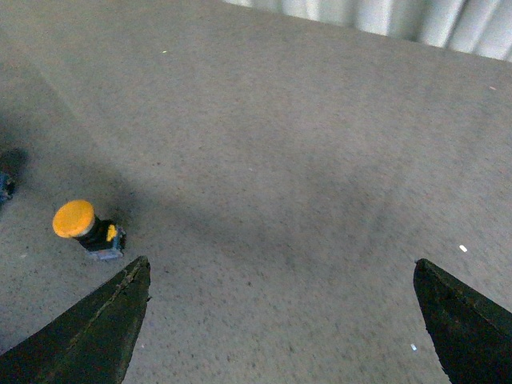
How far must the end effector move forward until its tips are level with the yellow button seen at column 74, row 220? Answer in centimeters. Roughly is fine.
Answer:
16 centimeters
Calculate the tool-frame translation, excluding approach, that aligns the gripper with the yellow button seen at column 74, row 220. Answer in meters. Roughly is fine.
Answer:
left: 0.17 meters and down: 0.09 meters
